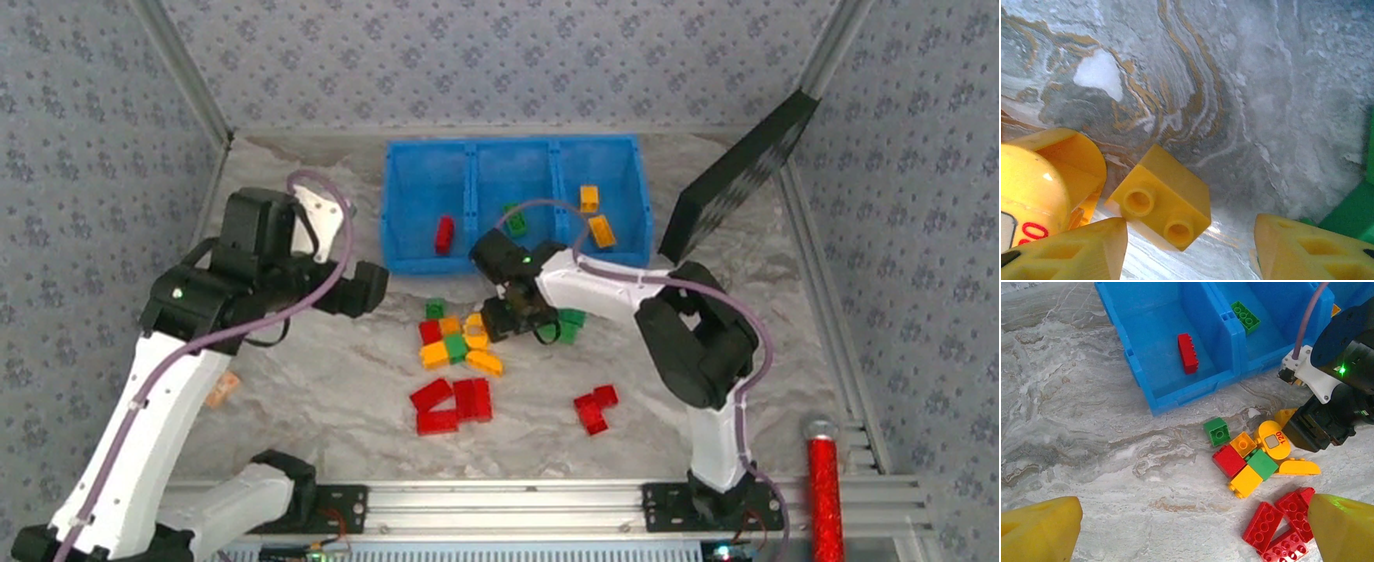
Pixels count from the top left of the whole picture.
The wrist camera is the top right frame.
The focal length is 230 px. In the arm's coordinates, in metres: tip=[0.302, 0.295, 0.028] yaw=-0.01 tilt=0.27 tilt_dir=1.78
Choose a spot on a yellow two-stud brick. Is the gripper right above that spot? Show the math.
Yellow two-stud brick: pixel (1159, 197)
Where the gripper would land: (1191, 226)
Offset right in the picture ≈ -0.009 m
Offset up in the picture ≈ 0.019 m
Picture right, in the arm's axes = (cos(yaw), sin(yaw)) = (cos(-0.01), sin(-0.01)) = (1.000, -0.010)
Picture up, in the arm's axes = (-sin(yaw), cos(yaw)) = (0.010, 1.000)
Move = offset right × picture right + offset up × picture up = -0.009 × (1.000, -0.010) + 0.019 × (0.010, 1.000) = (-0.009, 0.019) m
New position = tip + move = (0.302, 0.295) + (-0.009, 0.019) = (0.293, 0.314) m
Length of the move = √((-0.009)² + 0.019²) = 0.021 m
Lined up (within 0.02 m)? 0.021 ≥ 0.02, so no
